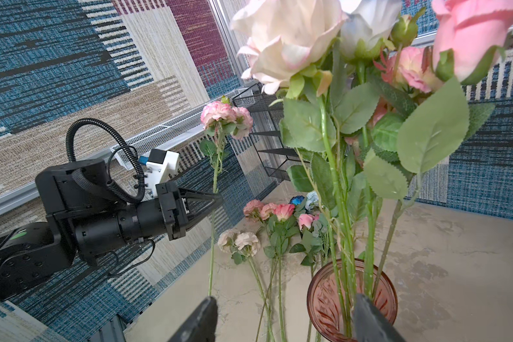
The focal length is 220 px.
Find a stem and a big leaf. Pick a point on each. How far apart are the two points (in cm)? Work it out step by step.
Stem: pixel (281, 315), depth: about 48.9 cm
Big leaf: pixel (433, 131), depth: about 16.8 cm
Gap across the image: about 33.0 cm
Depth gap = 48.9 - 16.8 = 32.1 cm
Total distance = sqrt(gap across the image^2 + depth gap^2) = sqrt(33.0^2 + 32.1^2) = 46.0 cm
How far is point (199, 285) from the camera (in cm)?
65.0
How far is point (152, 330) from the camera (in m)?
0.579
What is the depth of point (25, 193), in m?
0.485
